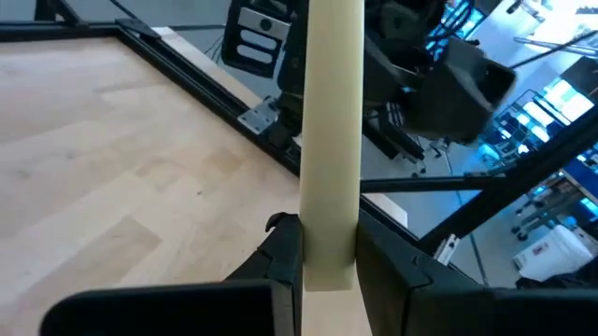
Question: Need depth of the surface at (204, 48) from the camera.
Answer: 283.4 cm.

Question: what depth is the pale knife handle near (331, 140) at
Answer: 9.3 cm.

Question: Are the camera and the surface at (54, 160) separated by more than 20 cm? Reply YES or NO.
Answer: YES.

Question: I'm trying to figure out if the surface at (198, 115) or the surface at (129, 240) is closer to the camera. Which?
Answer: The surface at (129, 240).

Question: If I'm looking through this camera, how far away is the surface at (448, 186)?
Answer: 51.4 cm.

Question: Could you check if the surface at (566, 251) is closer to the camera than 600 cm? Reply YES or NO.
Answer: YES.

